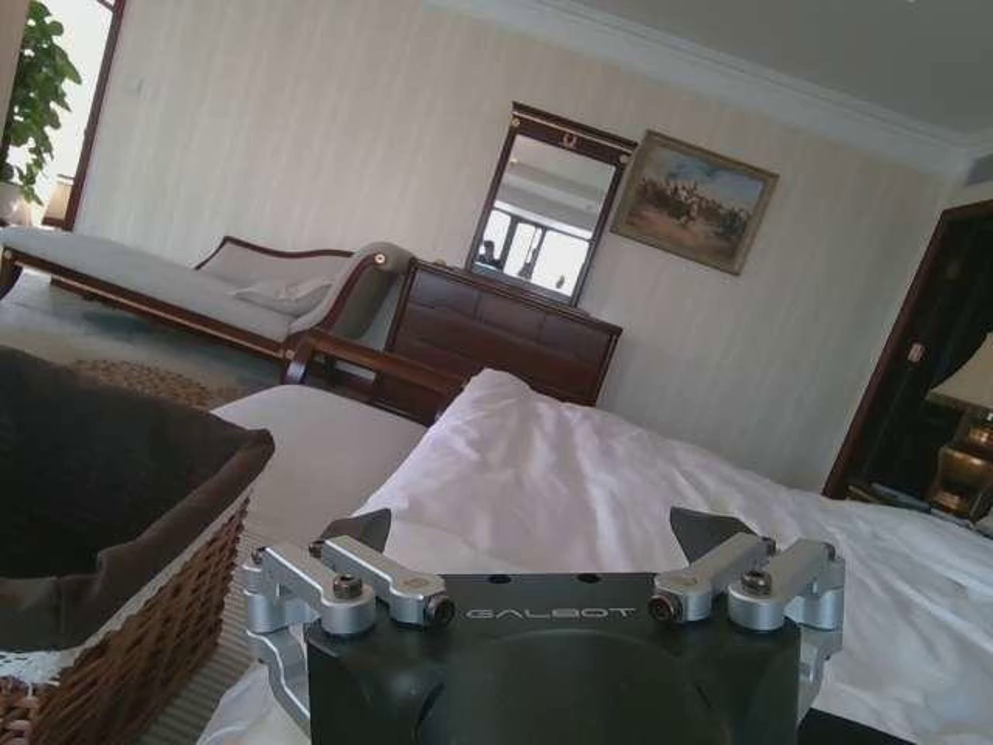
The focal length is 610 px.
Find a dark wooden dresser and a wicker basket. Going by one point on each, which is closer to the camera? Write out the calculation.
Dark wooden dresser: pixel (460, 322), depth ≈ 313.6 cm
Wicker basket: pixel (121, 682), depth ≈ 38.5 cm
Comparison: 38.5 < 313.6
Closer to the camera: wicker basket
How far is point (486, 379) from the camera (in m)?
1.52
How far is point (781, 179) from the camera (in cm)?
345.3
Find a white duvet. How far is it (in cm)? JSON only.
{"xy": [525, 481], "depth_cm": 81.3}
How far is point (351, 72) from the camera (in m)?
3.45
